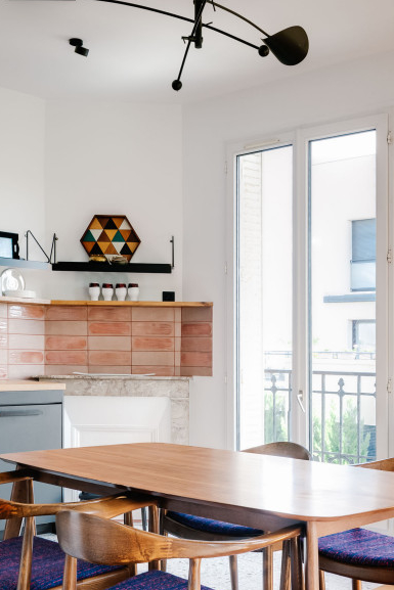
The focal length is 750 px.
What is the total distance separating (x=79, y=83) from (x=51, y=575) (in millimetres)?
3561

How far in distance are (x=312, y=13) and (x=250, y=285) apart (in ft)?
5.51

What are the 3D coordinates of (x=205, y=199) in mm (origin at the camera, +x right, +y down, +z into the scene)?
(52, -634, 5112)

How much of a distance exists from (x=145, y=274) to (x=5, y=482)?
294 centimetres

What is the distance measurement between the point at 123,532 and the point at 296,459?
1208 mm

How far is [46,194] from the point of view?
17.1 ft

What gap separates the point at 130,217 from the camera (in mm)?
5187

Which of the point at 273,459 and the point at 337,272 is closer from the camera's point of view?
the point at 273,459

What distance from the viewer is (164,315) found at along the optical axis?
16.8ft

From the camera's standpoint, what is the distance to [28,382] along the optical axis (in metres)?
4.41

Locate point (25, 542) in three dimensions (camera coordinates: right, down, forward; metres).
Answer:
(-0.45, 0.65, 1.92)

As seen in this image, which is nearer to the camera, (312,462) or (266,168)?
(312,462)

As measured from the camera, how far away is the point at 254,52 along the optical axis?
4.43 m

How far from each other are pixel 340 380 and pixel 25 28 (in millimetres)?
2620

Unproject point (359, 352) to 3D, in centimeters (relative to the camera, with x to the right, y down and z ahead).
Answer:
(94, 33, 435)

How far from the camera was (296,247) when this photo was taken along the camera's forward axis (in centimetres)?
466

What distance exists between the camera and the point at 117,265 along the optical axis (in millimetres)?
5006

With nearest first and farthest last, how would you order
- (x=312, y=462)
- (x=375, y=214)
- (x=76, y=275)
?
1. (x=312, y=462)
2. (x=375, y=214)
3. (x=76, y=275)

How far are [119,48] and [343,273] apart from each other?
181 centimetres

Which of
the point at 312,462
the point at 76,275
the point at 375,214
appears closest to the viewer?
the point at 312,462

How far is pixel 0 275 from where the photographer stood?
491 centimetres

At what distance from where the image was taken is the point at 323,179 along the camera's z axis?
4.62 meters
